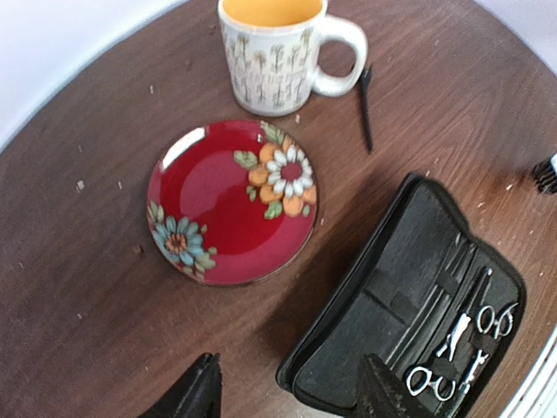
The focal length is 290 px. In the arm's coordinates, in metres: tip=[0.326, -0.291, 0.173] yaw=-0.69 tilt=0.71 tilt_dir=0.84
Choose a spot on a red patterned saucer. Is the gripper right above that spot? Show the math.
Red patterned saucer: at (232, 195)
Where the gripper would land: (282, 329)
Gap right in the picture ≈ -0.047 m
Gap up in the picture ≈ 0.120 m
Picture right, in the arm's axes = (cos(yaw), sin(yaw)) = (cos(-0.69), sin(-0.69)) = (0.771, -0.637)
Picture up, in the arm's axes = (-sin(yaw), cos(yaw)) = (0.637, 0.771)
Move = gap right × picture right + gap up × picture up = -0.047 × (0.771, -0.637) + 0.120 × (0.637, 0.771) = (0.040, 0.122) m
Goal = tip + move = (0.326, -0.291) + (0.040, 0.122) = (0.366, -0.169) m
Length of the move = √(0.040² + 0.122²) = 0.128 m
Lined up (within 0.02 m)? 0.128 ≥ 0.02, so no
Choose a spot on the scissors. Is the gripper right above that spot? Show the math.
Scissors: at (444, 395)
Where the gripper would land: (282, 329)
Gap right in the picture ≈ 0.159 m
Gap up in the picture ≈ -0.079 m
Picture right, in the arm's axes = (cos(yaw), sin(yaw)) = (cos(-0.69), sin(-0.69)) = (0.771, -0.637)
Picture up, in the arm's axes = (-sin(yaw), cos(yaw)) = (0.637, 0.771)
Move = gap right × picture right + gap up × picture up = 0.159 × (0.771, -0.637) + (-0.079) × (0.637, 0.771) = (0.072, -0.162) m
Goal = tip + move = (0.326, -0.291) + (0.072, -0.162) = (0.398, -0.453) m
Length of the move = √(0.072² + (-0.162)²) = 0.177 m
Lined up (within 0.02 m)? 0.177 ≥ 0.02, so no
